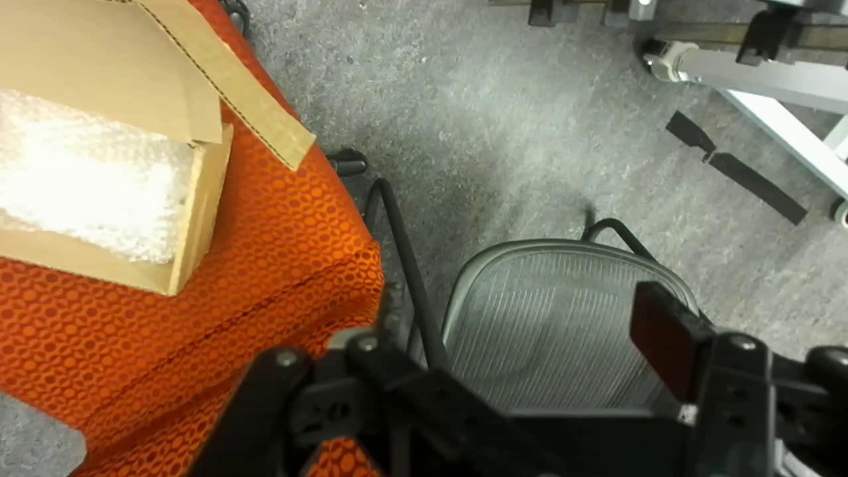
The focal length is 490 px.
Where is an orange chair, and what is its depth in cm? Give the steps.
Pixel: (285, 228)
Endpoints: (33, 406), (346, 193)
Span in pixels = √((346 - 33)² + (406 - 193)²) = 379 px
True span ≈ 47.1 cm
Distance = focal length × true span / span in pixels = 490 × 47.1 / 379 = 60.9 cm
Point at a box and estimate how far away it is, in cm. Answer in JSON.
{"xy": [204, 212], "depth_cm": 49.6}
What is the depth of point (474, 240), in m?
1.21
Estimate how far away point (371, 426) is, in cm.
11.9
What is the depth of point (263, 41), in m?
0.93
